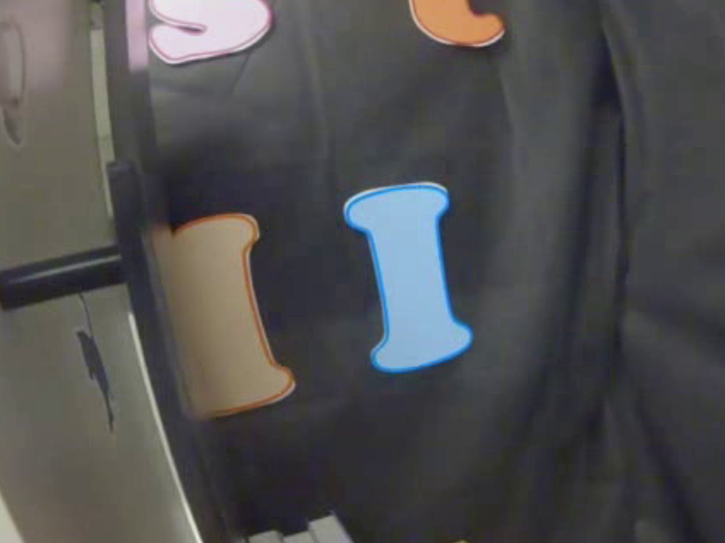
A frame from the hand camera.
Q1. What distance is the surface at (403, 526) from the camera at? Tell me briefly.
A1. Maybe 80.3 cm.

Q2. In this image, is the surface at (599, 21) over 50 cm away from the camera? Write 1 for yes and 0 for no.
A2. 1

Q3. Give me the range from the camera to the surface at (379, 468). Tell me briefly.
A3. Around 79.5 cm.

Q4. Quick check: how far is the surface at (403, 526) from the surface at (559, 461)? Tell me briefly.
A4. 31.8 cm or so.

Q5. Which one is closer to the lens, the surface at (288, 399) or the surface at (559, 461), in this image? Tell me briefly.
A5. Should be the surface at (288, 399).

Q6. What depth would a depth sensor at the camera report for the surface at (369, 218)? Answer in a sentence.
A6. It's 79.7 cm away.

Q7. Depth reading at the surface at (686, 307)? Tell me briefly.
A7. Depth: 79.1 cm.

